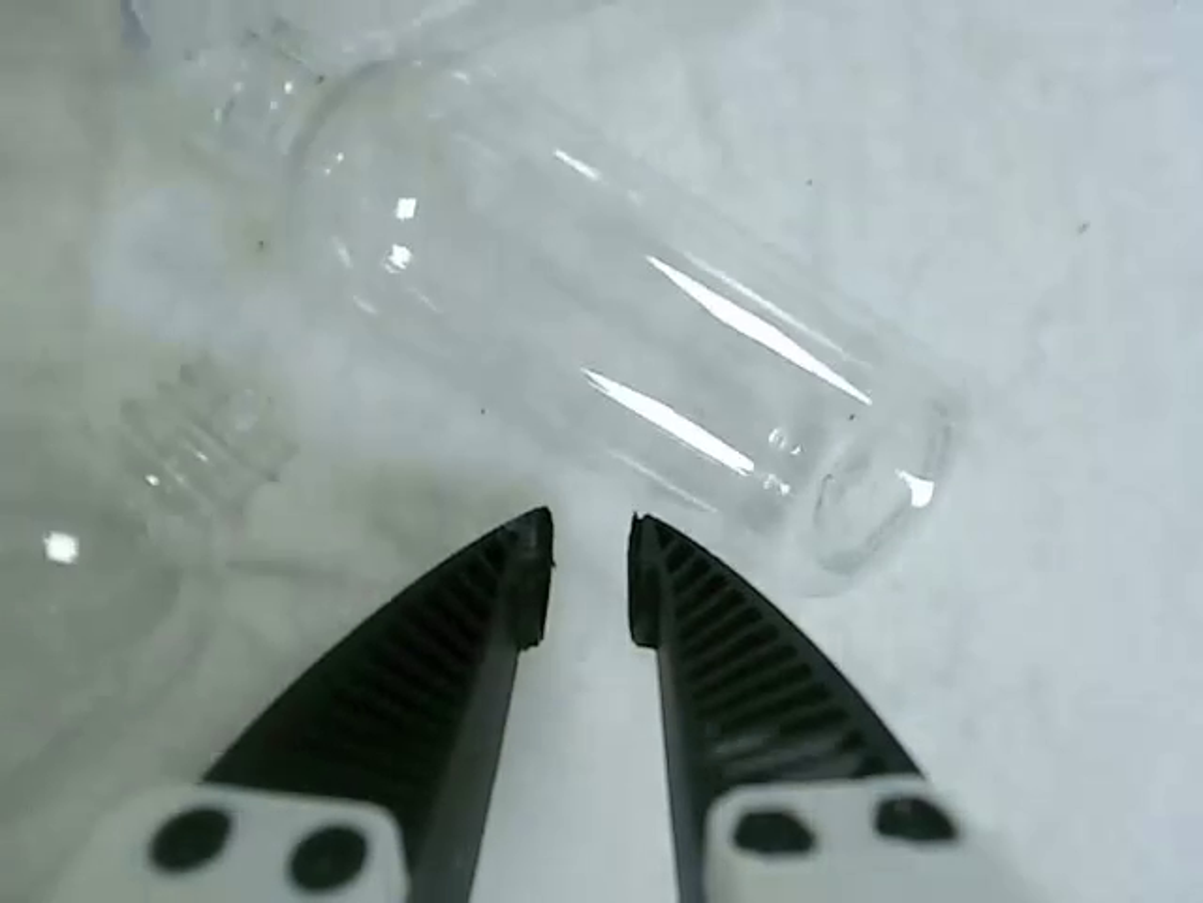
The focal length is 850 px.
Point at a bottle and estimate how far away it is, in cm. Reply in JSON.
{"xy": [523, 262], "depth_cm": 15.2}
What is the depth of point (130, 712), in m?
0.135
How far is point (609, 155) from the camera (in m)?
0.157
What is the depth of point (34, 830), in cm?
12.9
